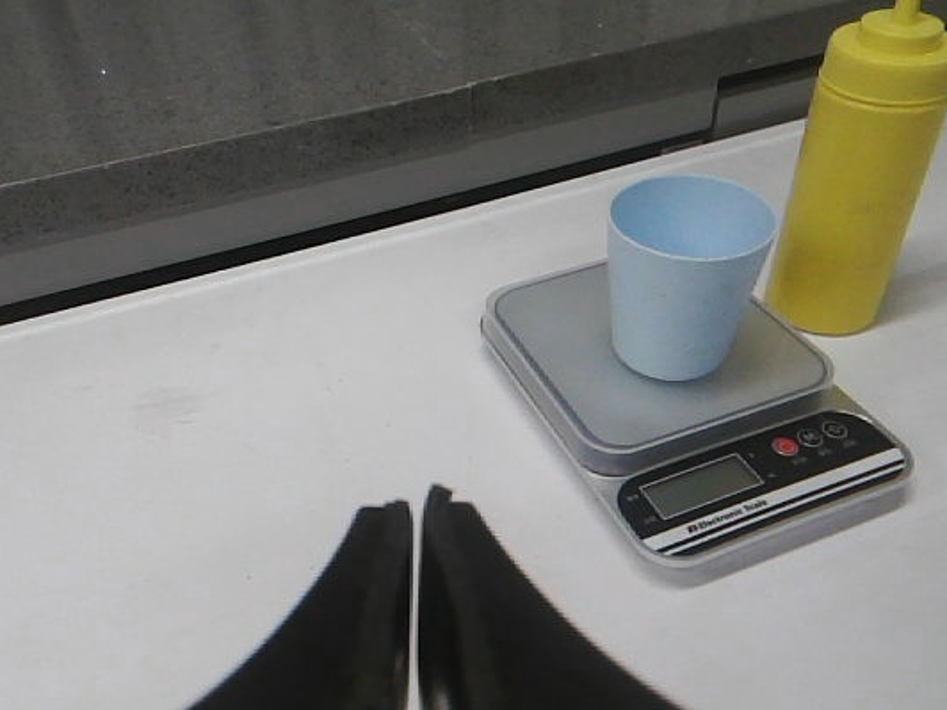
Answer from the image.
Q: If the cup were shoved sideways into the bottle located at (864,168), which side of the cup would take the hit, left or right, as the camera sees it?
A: Right.
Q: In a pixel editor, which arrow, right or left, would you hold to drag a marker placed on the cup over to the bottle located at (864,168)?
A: Right.
